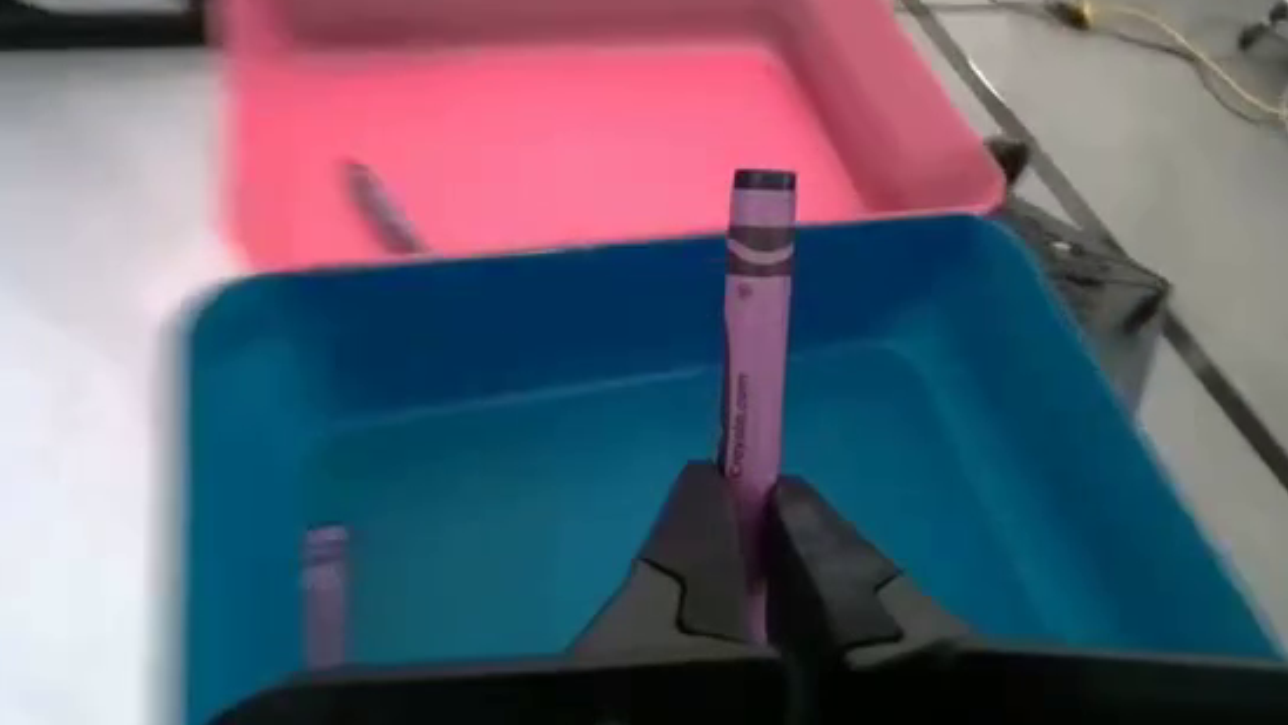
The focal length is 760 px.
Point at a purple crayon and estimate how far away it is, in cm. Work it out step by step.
Location: (758, 238)
Endpoints: (746, 563), (763, 172)
Apparent span = sqrt((763 - 746)^2 + (563 - 172)^2) = 391 px
Real span: about 5.1 cm
Distance from the camera = focal length * real span / apparent span = 760 * 5.1 / 391 = 9.9 cm
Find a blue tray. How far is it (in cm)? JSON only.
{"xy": [458, 407], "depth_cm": 26.9}
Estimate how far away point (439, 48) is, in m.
0.372
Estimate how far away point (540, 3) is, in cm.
37.6
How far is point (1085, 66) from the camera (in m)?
2.236
